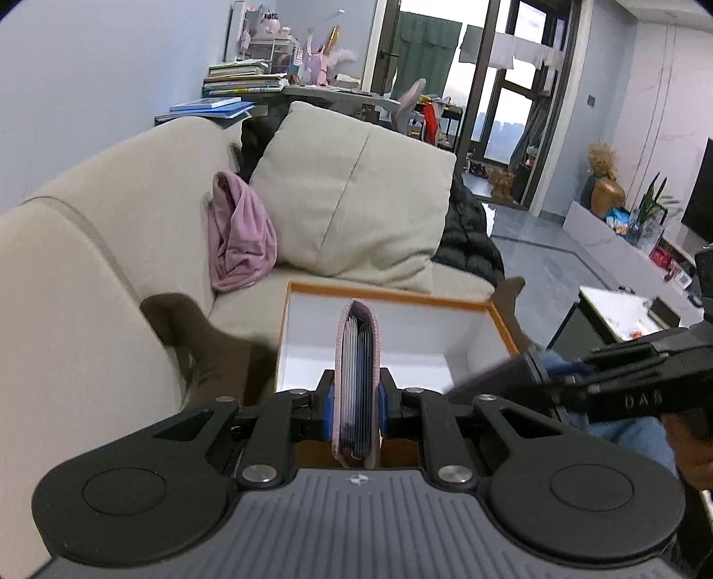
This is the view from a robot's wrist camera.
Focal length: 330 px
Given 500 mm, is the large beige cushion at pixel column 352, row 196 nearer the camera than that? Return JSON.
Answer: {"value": false}
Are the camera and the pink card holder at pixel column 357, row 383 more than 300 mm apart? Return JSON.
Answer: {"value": false}
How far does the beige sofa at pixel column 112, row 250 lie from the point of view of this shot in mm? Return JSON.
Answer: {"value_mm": 326}
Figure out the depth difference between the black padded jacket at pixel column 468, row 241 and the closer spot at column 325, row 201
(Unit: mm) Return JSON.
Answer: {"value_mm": 154}
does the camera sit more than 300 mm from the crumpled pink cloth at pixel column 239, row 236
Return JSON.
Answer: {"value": true}
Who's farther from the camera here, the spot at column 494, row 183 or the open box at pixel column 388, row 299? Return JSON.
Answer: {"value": "spot at column 494, row 183"}
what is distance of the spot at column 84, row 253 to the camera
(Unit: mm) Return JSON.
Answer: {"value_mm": 280}
